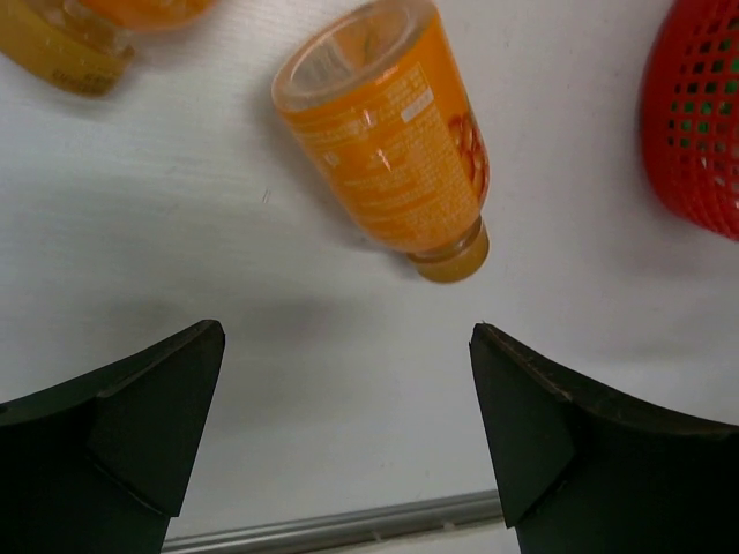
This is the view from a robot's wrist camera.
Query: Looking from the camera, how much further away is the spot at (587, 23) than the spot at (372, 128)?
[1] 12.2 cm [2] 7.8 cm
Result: [2]
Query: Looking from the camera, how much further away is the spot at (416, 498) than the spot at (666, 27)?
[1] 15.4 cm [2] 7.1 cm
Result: [2]
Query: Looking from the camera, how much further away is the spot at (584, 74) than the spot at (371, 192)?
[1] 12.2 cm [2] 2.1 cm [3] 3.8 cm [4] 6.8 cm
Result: [4]
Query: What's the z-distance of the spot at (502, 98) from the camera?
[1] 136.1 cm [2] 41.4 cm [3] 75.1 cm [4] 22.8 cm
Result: [4]
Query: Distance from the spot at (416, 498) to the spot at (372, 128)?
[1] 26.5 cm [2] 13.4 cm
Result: [1]
